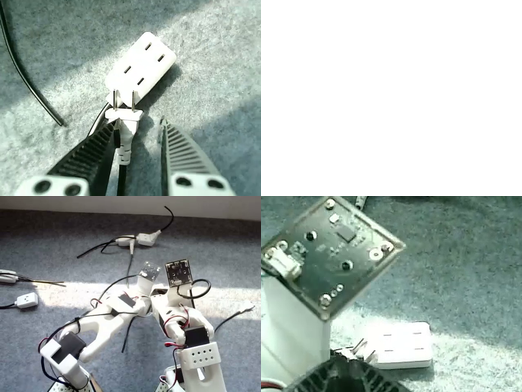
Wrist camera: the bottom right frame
Estimate the distance that separates the prongs near <354, 349> and the socket near <403, 345>. (Unit: cm) A rough figure will do. 4
I'd like the distance from the camera to the prongs near <354, 349>. (Unit: cm) A rough figure will do. 25
camera distance: the socket near <403, 345> less than pixel <317, 340>? No.
